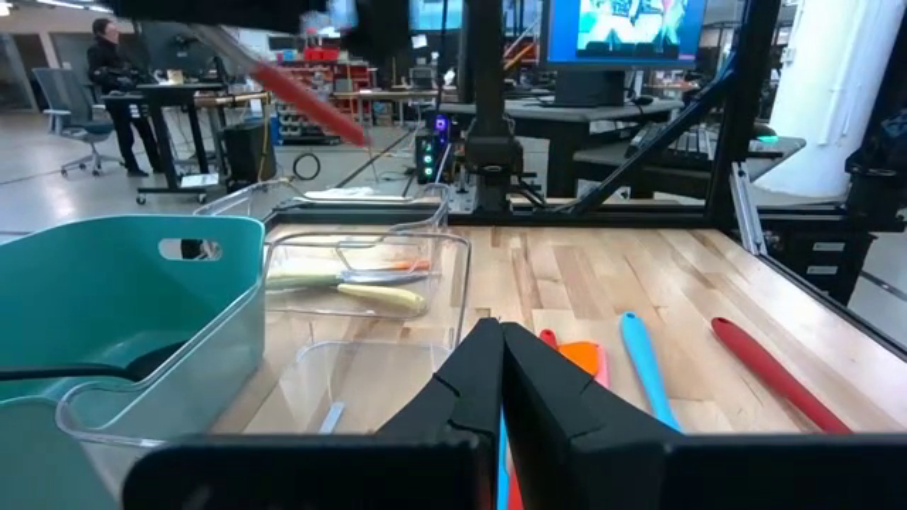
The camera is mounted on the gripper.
- so is the red slim plastic utensil handle @ (751, 353) more than 800 millimeters from the fingertips in a straight line or what?
- No.
- Using the wrist camera's axes, express the position of the red slim plastic utensil handle @ (751, 353) relative to the blue slim plastic utensil handle @ (634, 333) as left/right, up/down and forward/back distances.
- Right 89 millimeters, then down 12 millimeters, then back 36 millimeters.
